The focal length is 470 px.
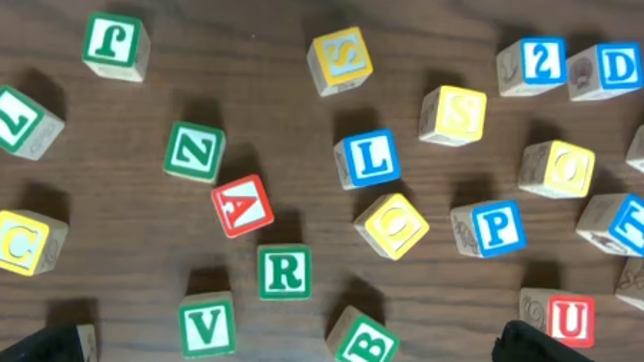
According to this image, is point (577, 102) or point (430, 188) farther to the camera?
point (577, 102)

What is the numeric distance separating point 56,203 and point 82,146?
0.039m

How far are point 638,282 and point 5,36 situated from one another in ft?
1.440

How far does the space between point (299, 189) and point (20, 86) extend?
188 mm

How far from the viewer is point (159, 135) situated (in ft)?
0.949

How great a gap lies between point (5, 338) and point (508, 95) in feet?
1.179

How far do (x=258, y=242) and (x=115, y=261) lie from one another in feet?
0.294

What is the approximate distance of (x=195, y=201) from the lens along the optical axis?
29.0 centimetres

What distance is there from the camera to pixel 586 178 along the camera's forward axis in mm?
303

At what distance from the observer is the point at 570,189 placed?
0.988ft

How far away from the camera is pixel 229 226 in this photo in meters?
0.264

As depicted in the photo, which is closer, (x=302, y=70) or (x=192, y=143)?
(x=192, y=143)

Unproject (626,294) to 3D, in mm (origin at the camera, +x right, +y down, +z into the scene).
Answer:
(202, 76, 325)

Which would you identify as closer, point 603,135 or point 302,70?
point 302,70

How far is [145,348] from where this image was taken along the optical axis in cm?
27.8

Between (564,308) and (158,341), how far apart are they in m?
0.251

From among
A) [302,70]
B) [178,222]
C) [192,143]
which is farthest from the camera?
[302,70]

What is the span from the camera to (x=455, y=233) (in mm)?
316

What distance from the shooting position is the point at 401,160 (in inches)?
12.40

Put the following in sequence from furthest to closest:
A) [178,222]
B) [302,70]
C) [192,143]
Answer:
[302,70] → [178,222] → [192,143]

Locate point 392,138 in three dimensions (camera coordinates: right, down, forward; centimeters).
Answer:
(4.2, -2.6, 28.4)

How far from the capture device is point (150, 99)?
0.951ft

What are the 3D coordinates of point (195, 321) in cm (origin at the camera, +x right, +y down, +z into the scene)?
(-7.2, 7.9, 25.6)
